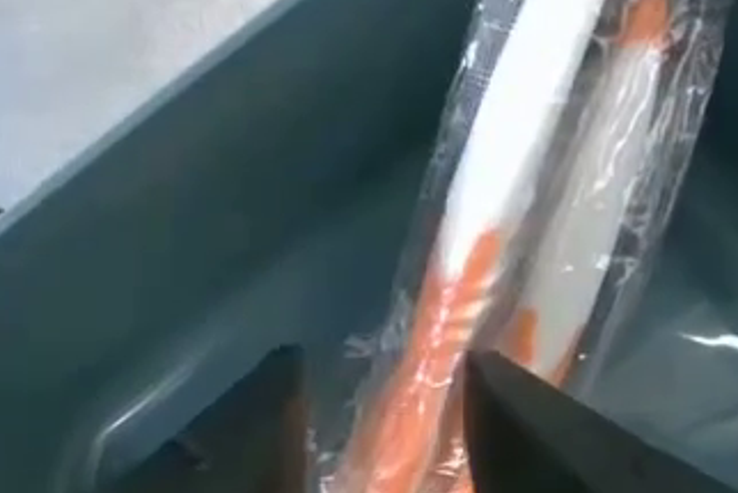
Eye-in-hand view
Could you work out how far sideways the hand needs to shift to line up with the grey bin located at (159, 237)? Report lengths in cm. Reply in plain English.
4.1 centimetres left, roughly.

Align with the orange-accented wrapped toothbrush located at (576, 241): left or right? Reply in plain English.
Right, I think.

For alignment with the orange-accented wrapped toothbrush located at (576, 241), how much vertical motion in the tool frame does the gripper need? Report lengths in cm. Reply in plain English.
Target offset 1.5 centimetres up.

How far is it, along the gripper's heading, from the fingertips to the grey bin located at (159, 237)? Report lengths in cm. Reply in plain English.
Approximately 3.9 centimetres.

